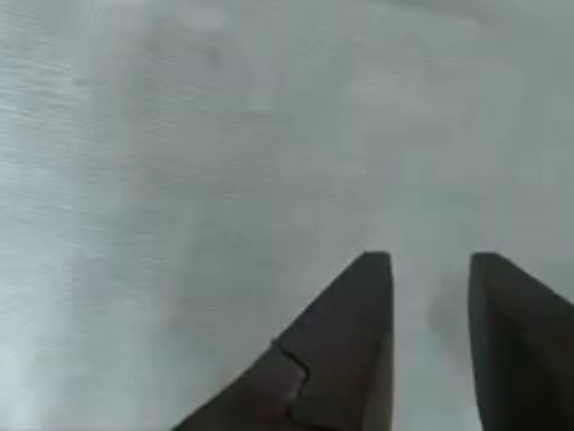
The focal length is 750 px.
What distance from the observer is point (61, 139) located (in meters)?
0.12

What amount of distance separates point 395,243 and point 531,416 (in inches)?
2.06

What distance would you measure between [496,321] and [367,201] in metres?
0.04

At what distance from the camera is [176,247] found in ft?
0.41

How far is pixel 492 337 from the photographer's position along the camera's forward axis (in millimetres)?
89

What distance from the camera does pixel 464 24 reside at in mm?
121

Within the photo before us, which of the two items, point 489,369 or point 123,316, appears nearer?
point 489,369

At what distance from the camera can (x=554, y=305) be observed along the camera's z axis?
0.08m

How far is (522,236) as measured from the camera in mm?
128

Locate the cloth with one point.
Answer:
(93, 114)

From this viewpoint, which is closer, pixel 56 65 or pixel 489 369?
pixel 489 369

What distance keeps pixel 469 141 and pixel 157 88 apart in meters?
0.05

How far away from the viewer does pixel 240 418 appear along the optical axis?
0.207 feet

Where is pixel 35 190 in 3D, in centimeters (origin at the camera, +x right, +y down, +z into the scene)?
(-3.8, -0.4, 12.0)

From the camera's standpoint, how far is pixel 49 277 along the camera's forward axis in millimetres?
123

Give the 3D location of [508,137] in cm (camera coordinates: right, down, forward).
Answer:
(3.8, -1.4, 12.5)

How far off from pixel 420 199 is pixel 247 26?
0.04 meters
